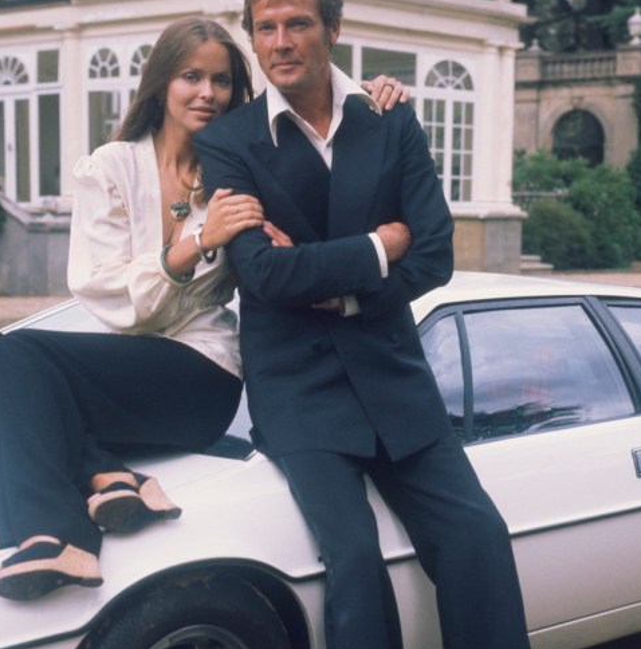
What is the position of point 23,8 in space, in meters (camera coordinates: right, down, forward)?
(-4.93, -5.24, 23.37)

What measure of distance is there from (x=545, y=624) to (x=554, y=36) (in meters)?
45.4

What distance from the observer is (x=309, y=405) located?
11.5ft

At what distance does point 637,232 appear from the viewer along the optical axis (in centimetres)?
3007

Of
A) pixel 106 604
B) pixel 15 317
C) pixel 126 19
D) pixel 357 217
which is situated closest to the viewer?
pixel 106 604

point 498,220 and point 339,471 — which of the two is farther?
point 498,220

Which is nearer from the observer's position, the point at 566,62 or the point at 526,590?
the point at 526,590

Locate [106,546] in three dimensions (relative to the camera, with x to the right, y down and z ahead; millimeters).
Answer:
(-478, 496, 3104)

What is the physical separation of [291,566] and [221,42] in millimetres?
1435

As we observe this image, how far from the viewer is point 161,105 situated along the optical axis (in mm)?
3795

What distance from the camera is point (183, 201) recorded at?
367 cm

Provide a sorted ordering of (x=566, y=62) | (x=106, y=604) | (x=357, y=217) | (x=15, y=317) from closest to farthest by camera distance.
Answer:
(x=106, y=604) < (x=357, y=217) < (x=15, y=317) < (x=566, y=62)

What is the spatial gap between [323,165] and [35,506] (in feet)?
3.87

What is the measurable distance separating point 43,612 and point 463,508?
1.10m

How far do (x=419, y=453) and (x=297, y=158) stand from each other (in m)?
0.82

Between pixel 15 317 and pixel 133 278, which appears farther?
pixel 15 317

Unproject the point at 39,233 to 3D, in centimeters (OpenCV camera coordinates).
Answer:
(-399, -128, 1989)

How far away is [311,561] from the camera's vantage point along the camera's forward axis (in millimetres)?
3394

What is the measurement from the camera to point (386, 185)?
3.62 metres

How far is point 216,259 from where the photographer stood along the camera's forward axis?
3577 mm

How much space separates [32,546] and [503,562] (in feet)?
3.98

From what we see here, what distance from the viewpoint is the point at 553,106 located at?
39.3 m

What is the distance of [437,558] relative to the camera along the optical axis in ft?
11.5
